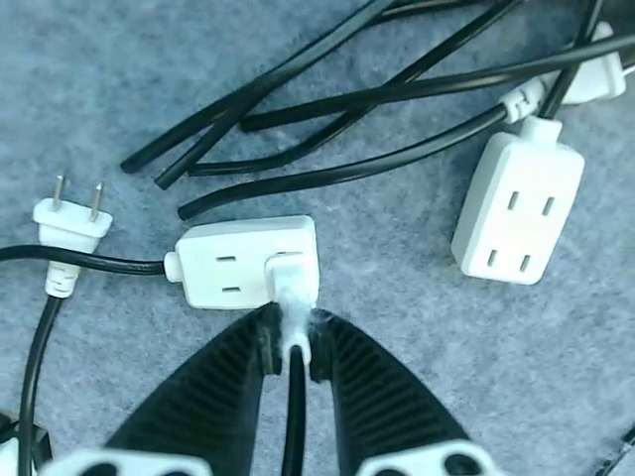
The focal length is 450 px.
How wide do my fingers need to spread to hold the white outlet block?
33 mm.
What would a ruler say the white outlet block is, lengthwise?
58 mm.
In the actual world, the white outlet block at x=223, y=266 is how far from the loose two-prong plug at x=69, y=223?
60 mm.
